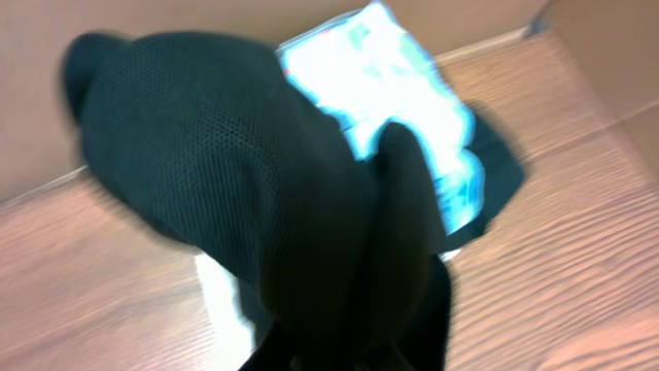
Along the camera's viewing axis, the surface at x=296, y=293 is 0.081 m out.
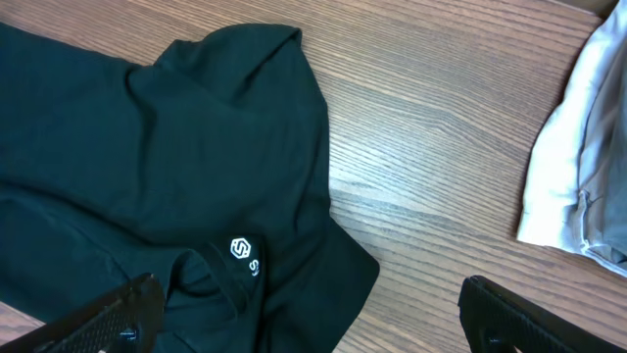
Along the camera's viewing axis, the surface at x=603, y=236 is 0.250 m out.
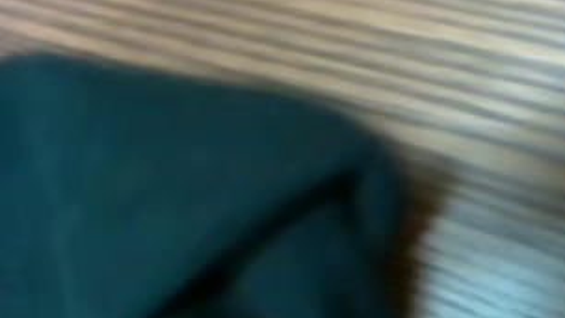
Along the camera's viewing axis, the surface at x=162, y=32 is 0.149 m out.
